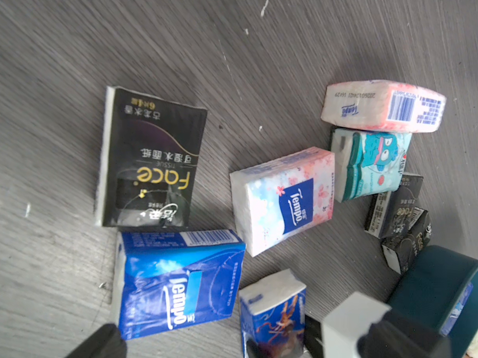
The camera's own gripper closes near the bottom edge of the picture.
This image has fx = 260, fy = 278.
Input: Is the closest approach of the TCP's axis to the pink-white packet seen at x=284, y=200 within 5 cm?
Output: Yep
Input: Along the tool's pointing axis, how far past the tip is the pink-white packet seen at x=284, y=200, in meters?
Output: 0.089 m
